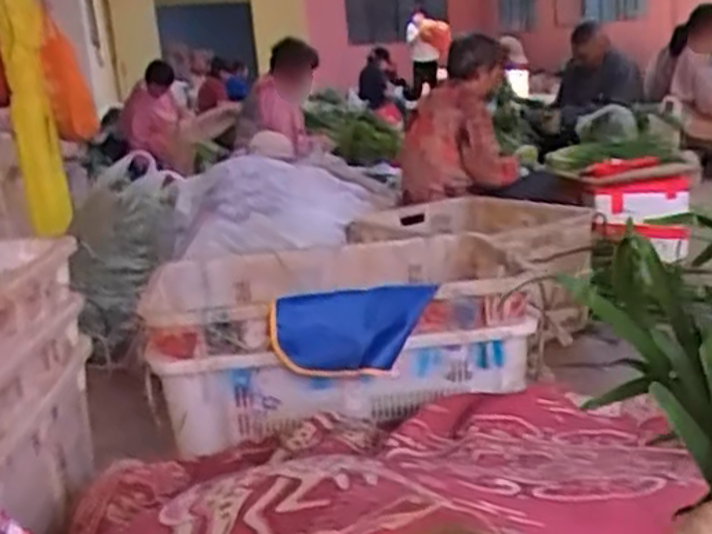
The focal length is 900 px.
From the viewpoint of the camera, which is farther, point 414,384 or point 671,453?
point 414,384

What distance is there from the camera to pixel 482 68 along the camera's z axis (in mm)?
2555

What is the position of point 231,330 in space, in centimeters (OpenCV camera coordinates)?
(-19.4, 10.0, 140.8)

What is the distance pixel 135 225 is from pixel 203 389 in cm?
108.9

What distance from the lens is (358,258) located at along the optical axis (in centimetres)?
182.3

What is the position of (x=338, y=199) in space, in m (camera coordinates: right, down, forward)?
(-0.051, -0.204, 2.740)

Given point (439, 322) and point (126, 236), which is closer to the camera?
point (439, 322)

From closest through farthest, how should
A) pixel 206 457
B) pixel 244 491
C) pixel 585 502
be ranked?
pixel 244 491 → pixel 585 502 → pixel 206 457

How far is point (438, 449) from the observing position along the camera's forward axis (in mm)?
1270

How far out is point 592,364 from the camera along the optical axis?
2207 mm

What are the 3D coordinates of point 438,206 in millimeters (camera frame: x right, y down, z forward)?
(250, -184, 2717)

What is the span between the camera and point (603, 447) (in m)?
1.31

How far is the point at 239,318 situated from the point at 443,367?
0.35 metres

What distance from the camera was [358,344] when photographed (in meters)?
1.39

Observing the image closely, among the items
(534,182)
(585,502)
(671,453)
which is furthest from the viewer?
(534,182)

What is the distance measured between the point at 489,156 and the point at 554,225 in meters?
0.50

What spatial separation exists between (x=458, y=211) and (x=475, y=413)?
134.7 cm

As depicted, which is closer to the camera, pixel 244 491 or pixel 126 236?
pixel 244 491

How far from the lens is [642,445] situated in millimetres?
1285

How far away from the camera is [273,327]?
4.637ft

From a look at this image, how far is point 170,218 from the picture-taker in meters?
2.46

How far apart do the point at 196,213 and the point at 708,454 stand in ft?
7.31

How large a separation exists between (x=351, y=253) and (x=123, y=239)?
851 mm
